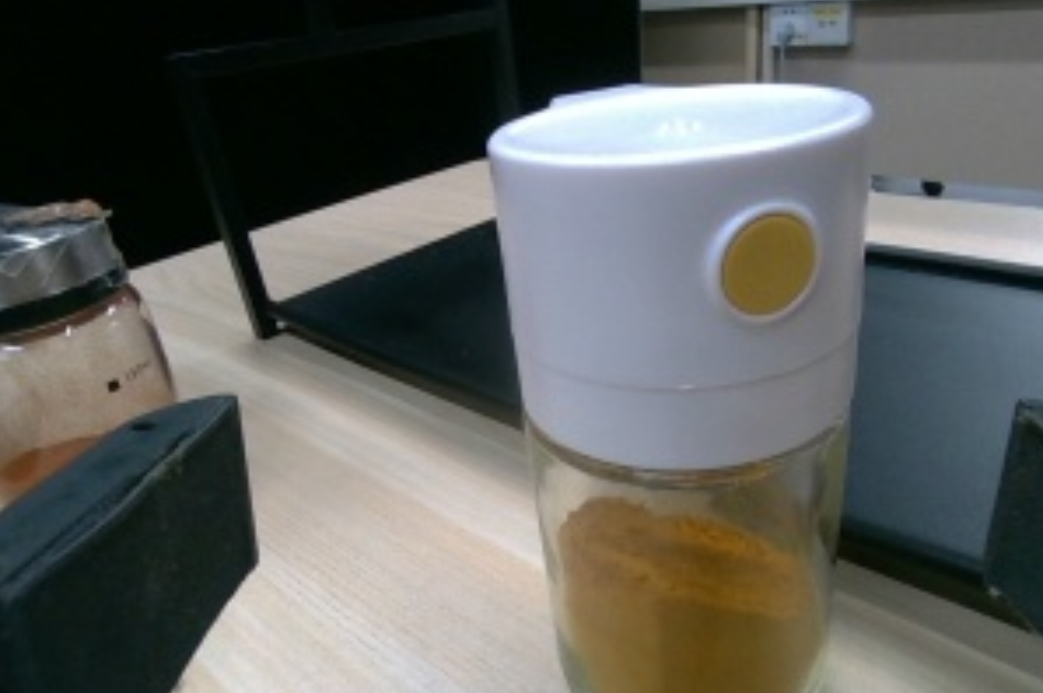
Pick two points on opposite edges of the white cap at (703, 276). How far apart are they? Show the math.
Actual span ≈ 5.1 cm
Endpoints: (505, 276), (859, 276)
Span in pixels = 859 - 505 = 354 px
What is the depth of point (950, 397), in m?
0.259
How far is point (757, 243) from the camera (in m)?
0.096
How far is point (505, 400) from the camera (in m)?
0.270
